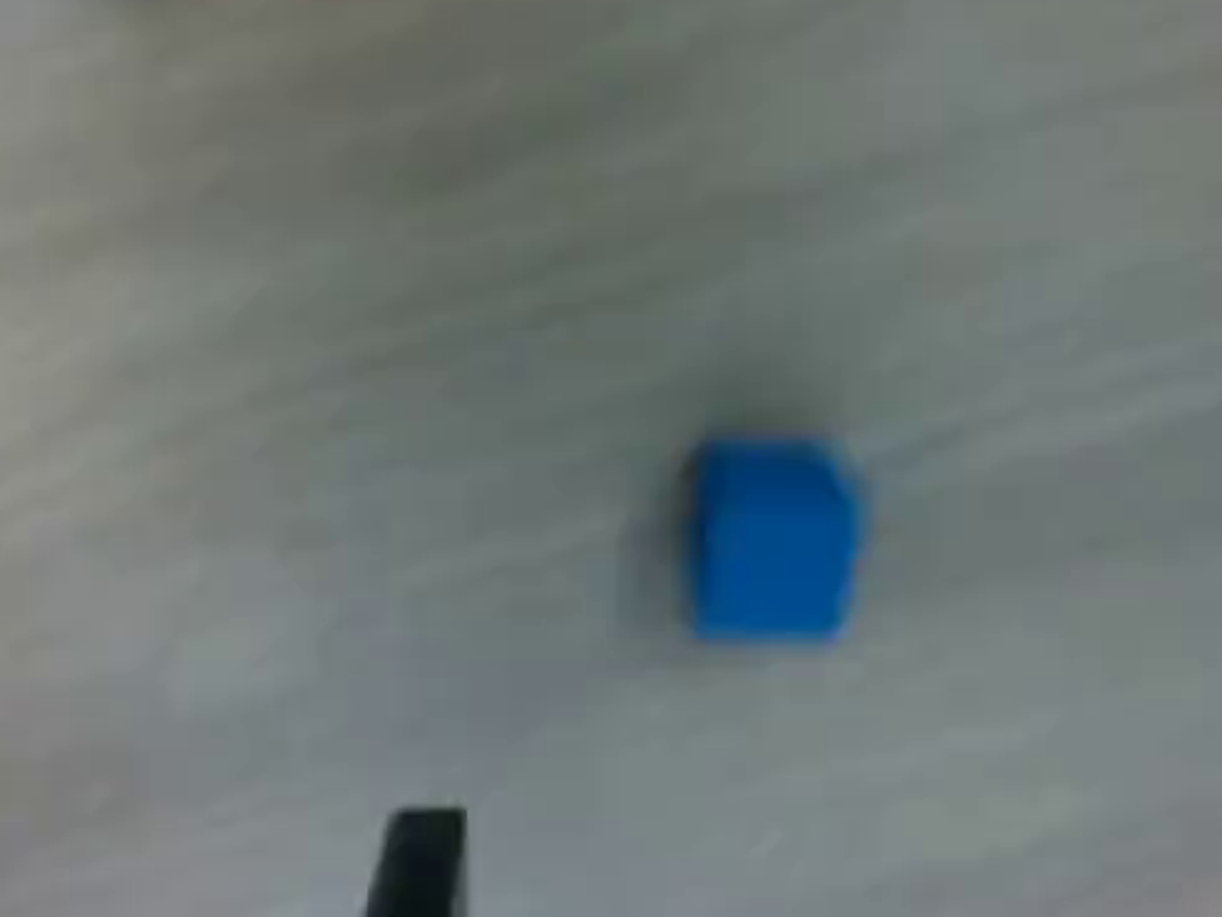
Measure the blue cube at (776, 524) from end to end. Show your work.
Real size ≈ 3.6 cm
Edges: (776, 441), (776, 639)
Size in the image = 639 − 441 = 198 px
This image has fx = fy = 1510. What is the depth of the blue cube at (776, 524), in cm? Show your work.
Distance = focal length × real size ÷ size in the image = 1510 × 3.6 ÷ 198 = 27.5 cm
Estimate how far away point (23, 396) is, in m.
0.267
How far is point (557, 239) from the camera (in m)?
0.263
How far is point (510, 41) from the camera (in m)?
0.251
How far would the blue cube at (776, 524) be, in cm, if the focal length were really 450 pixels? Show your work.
Distance = focal length × real size ÷ size in the image = 450 × 3.6 ÷ 198 = 8.2 cm
